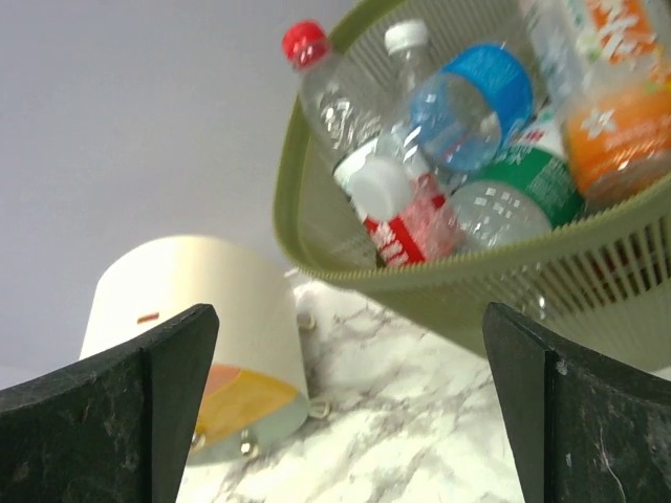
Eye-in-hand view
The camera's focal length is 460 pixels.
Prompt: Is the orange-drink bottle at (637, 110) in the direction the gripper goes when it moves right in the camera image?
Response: Yes

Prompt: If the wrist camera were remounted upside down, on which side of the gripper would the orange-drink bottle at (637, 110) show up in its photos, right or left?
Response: Left

